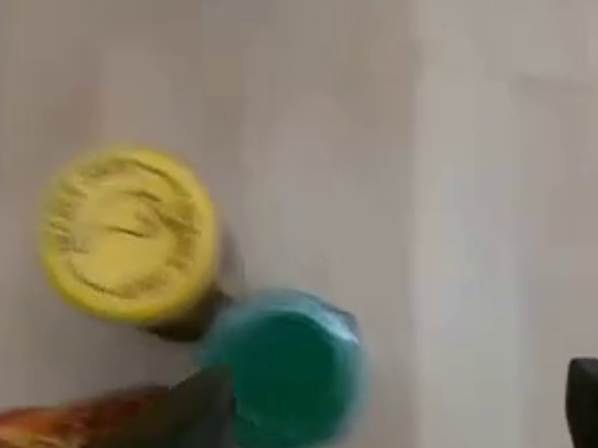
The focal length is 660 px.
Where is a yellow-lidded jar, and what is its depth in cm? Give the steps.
Position in the image: (131, 220)
Edges: (41, 244), (218, 244)
Apparent size = 218 - 41 = 177 px
Real size ≈ 4.7 cm
Depth = focal length · real size / apparent size = 660 · 4.7 / 177 = 17.5 cm
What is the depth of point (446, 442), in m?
0.278
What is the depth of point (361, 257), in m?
0.288
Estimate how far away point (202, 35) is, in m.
0.300
